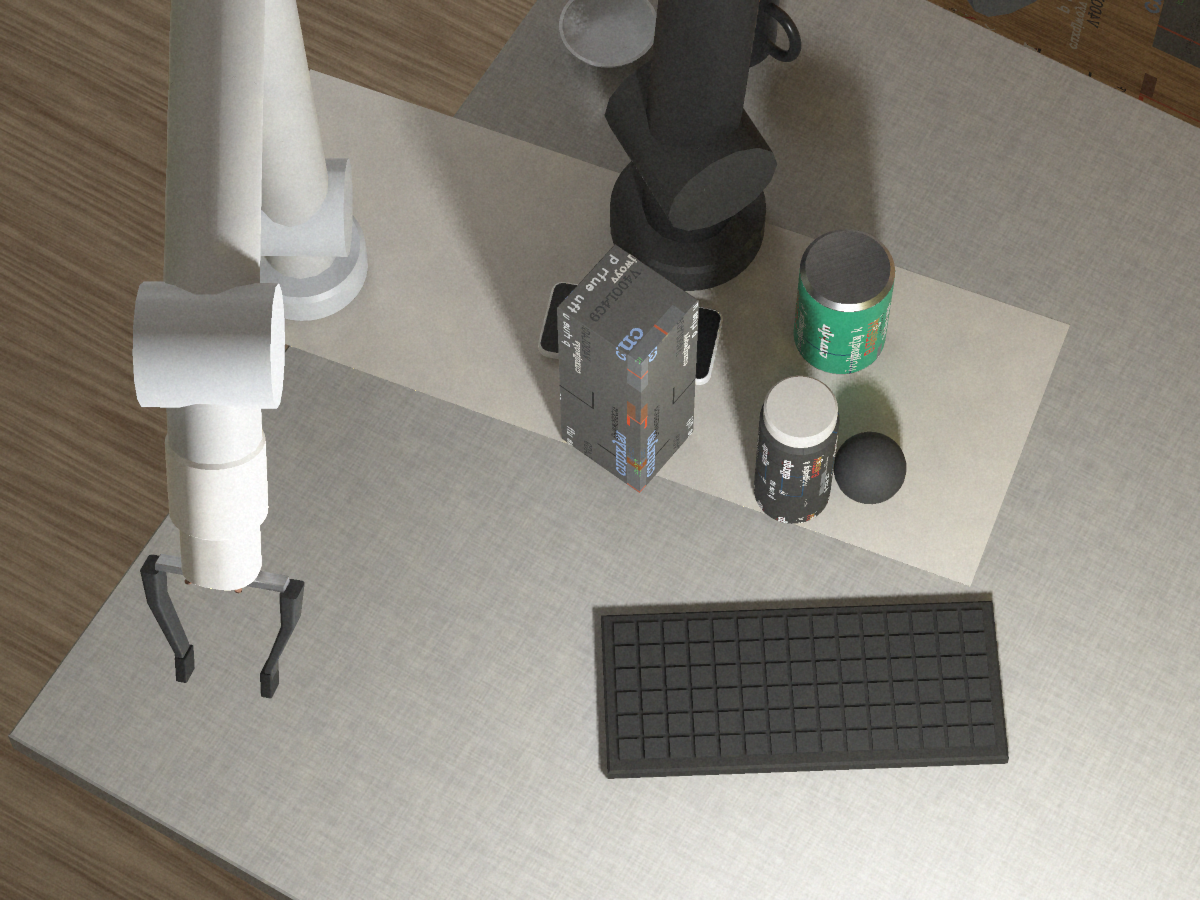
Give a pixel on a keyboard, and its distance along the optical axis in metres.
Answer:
[802, 690], 2.414 metres

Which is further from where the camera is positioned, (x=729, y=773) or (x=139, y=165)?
(x=139, y=165)

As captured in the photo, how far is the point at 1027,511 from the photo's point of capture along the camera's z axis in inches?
98.43

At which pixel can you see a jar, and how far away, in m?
(796,449), 2.383 m

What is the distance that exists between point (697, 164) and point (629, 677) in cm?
39.5

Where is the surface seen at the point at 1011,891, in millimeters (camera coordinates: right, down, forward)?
(304, 326, 2358)

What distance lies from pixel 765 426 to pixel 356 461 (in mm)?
344

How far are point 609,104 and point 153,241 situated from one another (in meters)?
1.304

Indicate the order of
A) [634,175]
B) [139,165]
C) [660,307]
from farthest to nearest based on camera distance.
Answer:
[139,165] > [634,175] > [660,307]

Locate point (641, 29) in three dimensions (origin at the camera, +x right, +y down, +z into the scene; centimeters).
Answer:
(3.5, -35.5, 269.9)

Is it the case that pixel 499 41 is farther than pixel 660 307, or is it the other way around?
pixel 499 41

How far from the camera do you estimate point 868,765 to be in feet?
7.855

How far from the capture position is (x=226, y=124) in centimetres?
198.5

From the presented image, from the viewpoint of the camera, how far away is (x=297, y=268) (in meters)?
2.544

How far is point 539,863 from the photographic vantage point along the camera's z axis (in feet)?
7.776

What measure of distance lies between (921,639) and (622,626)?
8.98 inches

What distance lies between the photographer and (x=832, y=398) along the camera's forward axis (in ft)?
7.819

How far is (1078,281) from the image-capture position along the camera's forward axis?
102.14 inches

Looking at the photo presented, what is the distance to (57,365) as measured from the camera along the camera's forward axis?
11.875 feet
